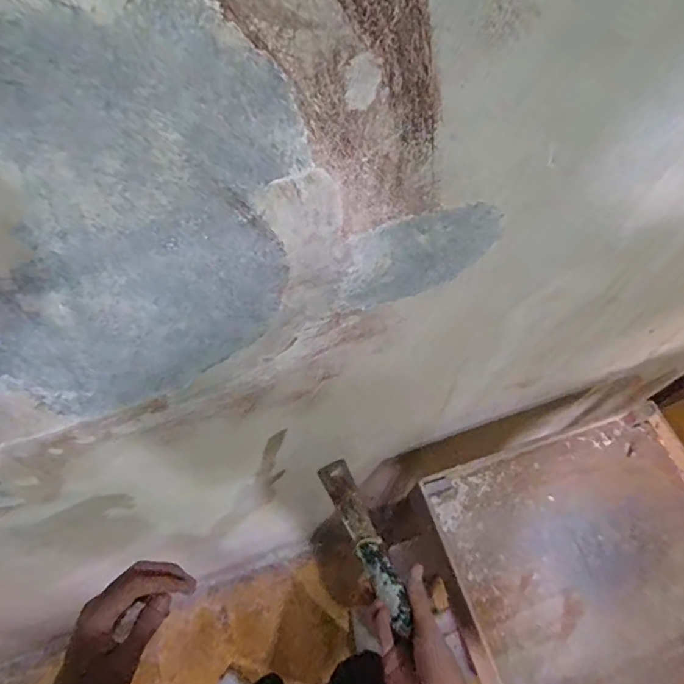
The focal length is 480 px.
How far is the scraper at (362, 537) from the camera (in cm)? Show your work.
Endpoints: (329, 463), (411, 636)
Physical span ≈ 20.0 cm
Span in pixels = sqrt((411 - 329)^2 + (636 - 463)^2) = 191 px
Distance from the camera = focal length * physical span / span in pixels = 480 * 20.0 / 191 = 50.3 cm
